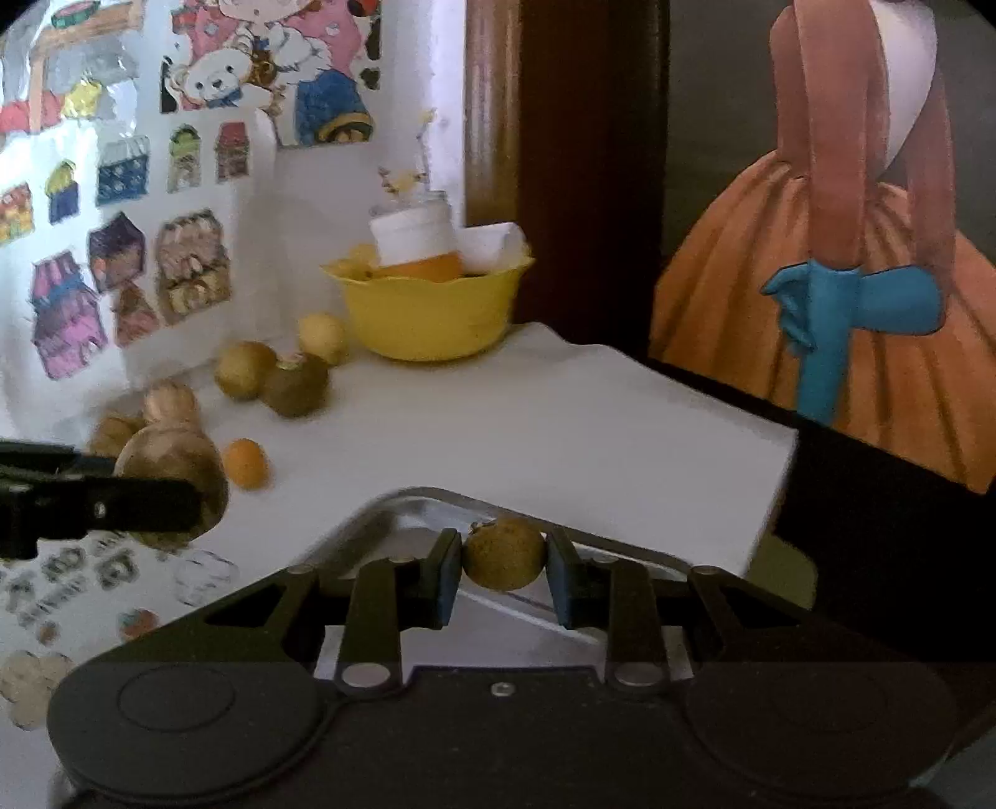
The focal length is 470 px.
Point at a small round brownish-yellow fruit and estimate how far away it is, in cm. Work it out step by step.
Position in the image: (505, 554)
Opposite edges: (504, 514), (504, 592)
Size in pixels = 592 - 514 = 78 px
Actual size ≈ 2.4 cm
Depth = focal length × actual size / size in pixels = 470 × 2.4 / 78 = 14.5 cm
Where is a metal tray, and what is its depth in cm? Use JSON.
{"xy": [405, 517], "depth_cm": 27.0}
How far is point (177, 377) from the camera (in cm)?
38.2
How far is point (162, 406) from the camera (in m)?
0.31
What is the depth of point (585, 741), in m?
0.04
